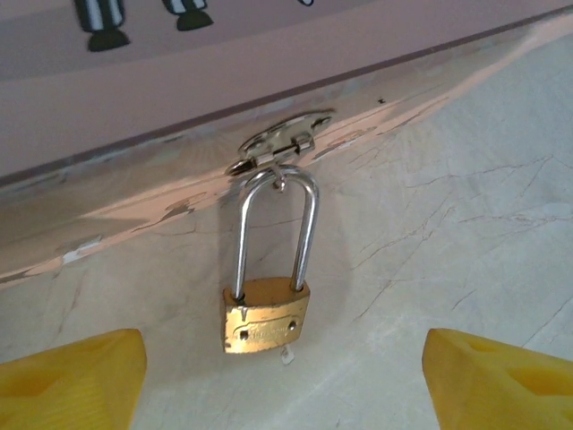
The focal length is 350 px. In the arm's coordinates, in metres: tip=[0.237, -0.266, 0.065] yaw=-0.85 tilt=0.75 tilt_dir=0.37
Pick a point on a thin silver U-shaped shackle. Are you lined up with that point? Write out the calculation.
Thin silver U-shaped shackle: pixel (240, 251)
Going straight down, the gripper lands at: (258, 338)
Gap right in the image ≈ -0.009 m
Gap up in the image ≈ 0.028 m
Image right, in the arm's axes = (cos(yaw), sin(yaw)) = (cos(-0.85), sin(-0.85)) = (0.660, -0.751)
Image up, in the arm's axes = (-sin(yaw), cos(yaw)) = (0.751, 0.660)
Move = gap right × image right + gap up × image up = -0.009 × (0.660, -0.751) + 0.028 × (0.751, 0.660) = (0.015, 0.025) m
New position = tip + move = (0.237, -0.266) + (0.015, 0.025) = (0.252, -0.241) m
Length of the move = √(0.015² + 0.025²) = 0.029 m
Lined up (within 0.02 m)? 0.029 ≥ 0.02, so no
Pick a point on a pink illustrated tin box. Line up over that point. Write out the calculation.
Pink illustrated tin box: pixel (180, 81)
Going straight down, the gripper lands at: (258, 338)
Gap right in the image ≈ -0.031 m
Gap up in the image ≈ 0.048 m
Image right, in the arm's axes = (cos(yaw), sin(yaw)) = (cos(-0.85), sin(-0.85)) = (0.660, -0.751)
Image up, in the arm's axes = (-sin(yaw), cos(yaw)) = (0.751, 0.660)
Move = gap right × image right + gap up × image up = -0.031 × (0.660, -0.751) + 0.048 × (0.751, 0.660) = (0.016, 0.055) m
New position = tip + move = (0.237, -0.266) + (0.016, 0.055) = (0.253, -0.211) m
Length of the move = √(0.016² + 0.055²) = 0.057 m
Already lined up (within 0.02 m)? 0.057 ≥ 0.02, so no
